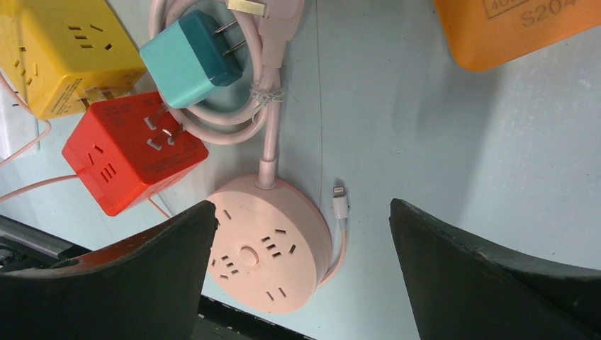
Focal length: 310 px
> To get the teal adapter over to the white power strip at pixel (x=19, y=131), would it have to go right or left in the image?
Left
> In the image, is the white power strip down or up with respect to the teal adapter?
Down
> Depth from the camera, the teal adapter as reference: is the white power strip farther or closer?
Farther
